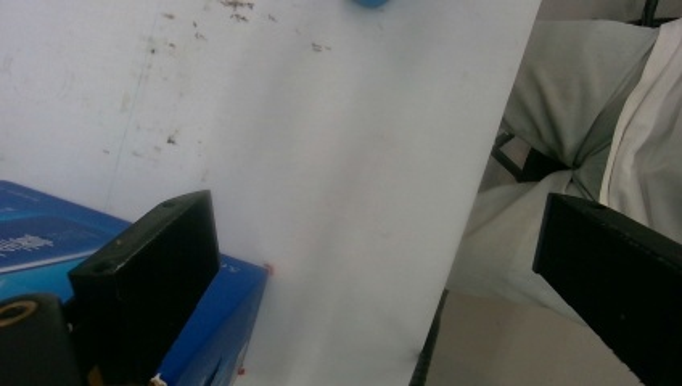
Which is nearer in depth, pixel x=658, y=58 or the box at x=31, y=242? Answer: The box at x=31, y=242.
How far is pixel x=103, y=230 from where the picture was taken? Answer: 25.9 cm.
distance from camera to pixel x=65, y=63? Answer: 29.3 cm.
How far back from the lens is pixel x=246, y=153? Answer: 29.3 cm.
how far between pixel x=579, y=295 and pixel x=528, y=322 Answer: 109.3 cm.
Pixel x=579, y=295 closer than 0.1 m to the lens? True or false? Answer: True.
